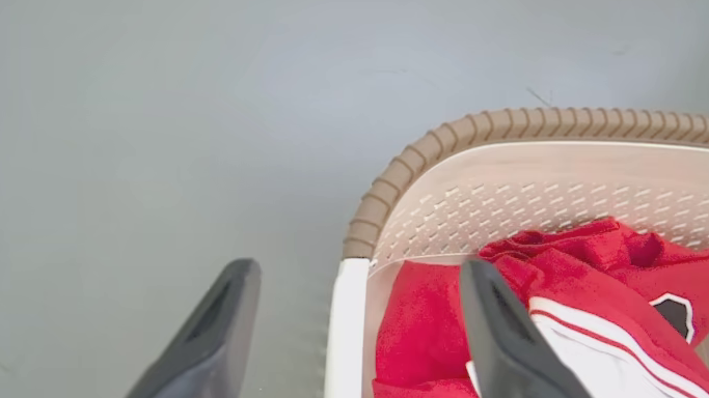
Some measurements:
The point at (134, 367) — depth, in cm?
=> I'd estimate 25.7 centimetres.
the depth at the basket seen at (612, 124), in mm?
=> Roughly 197 millimetres.
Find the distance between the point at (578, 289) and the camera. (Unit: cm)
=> Estimated at 23.7 centimetres.
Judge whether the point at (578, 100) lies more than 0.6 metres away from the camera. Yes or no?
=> No
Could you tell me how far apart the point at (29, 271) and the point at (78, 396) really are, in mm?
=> About 71 millimetres.
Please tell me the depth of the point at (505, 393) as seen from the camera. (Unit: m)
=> It's about 0.084 metres away.
